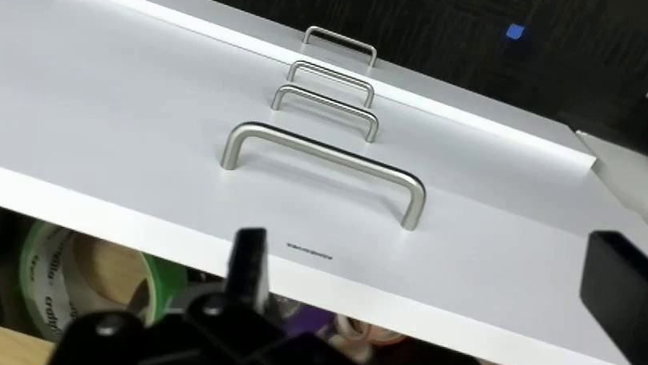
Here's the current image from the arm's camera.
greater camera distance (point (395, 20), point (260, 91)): Point (395, 20).
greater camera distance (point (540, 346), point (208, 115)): Point (208, 115).
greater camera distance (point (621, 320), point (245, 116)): Point (245, 116).
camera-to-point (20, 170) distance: 246 millimeters.
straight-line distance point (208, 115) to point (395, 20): 583 millimeters.
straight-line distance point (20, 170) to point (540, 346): 236 millimeters.
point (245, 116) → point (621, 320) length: 450 millimeters.
